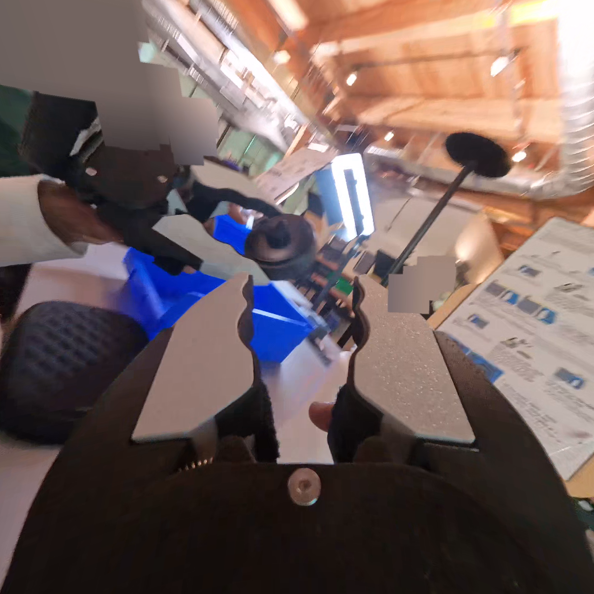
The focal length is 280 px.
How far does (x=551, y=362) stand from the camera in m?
0.47

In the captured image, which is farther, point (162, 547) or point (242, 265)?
point (242, 265)

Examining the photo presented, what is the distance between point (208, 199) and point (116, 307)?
0.27 meters

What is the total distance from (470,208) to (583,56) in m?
3.30

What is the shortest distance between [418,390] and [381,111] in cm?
521.5

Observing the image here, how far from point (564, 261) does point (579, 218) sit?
4.57 m

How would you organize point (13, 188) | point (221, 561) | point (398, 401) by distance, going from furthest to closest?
point (13, 188) → point (398, 401) → point (221, 561)

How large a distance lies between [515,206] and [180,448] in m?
5.54

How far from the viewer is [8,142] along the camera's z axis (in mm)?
652

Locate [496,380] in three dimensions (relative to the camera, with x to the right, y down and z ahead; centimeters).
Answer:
(35.8, 14.9, 49.4)

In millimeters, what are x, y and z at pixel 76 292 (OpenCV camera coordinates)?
(-298, -7, 387)

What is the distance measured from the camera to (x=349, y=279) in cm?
285.9

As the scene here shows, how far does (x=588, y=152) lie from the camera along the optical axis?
2.08 metres

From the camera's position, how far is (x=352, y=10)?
3258 millimetres

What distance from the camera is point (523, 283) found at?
1.805 feet

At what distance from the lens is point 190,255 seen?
0.661 ft

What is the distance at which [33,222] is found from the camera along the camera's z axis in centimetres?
21.1

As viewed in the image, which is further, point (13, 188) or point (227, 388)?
point (13, 188)

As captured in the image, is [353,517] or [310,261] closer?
[353,517]

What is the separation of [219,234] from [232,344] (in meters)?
0.83

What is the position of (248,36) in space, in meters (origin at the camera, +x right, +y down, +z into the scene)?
(-0.669, -3.595, 3.839)

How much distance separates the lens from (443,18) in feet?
7.53

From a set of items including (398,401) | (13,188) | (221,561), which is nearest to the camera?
(221,561)
